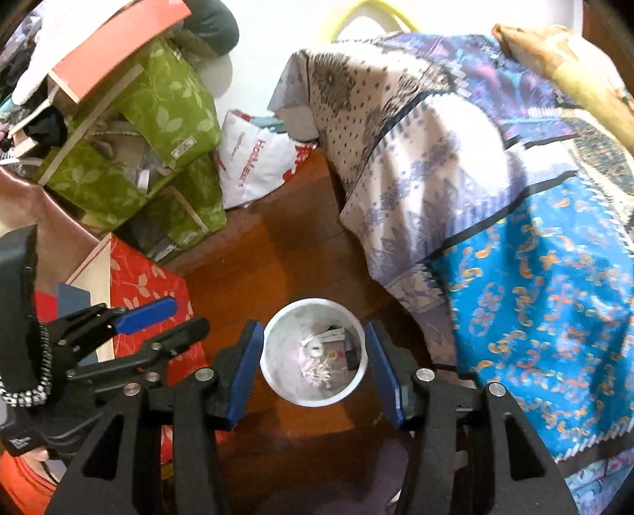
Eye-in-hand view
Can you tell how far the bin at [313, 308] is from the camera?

0.450 meters

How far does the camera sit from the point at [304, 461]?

0.455 meters

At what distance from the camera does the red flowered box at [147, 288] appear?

0.509 meters

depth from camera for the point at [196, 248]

0.791 meters

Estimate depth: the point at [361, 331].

0.384 meters

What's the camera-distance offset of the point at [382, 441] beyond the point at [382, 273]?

0.169 meters

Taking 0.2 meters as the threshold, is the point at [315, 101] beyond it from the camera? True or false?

true

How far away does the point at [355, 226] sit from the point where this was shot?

0.282 meters

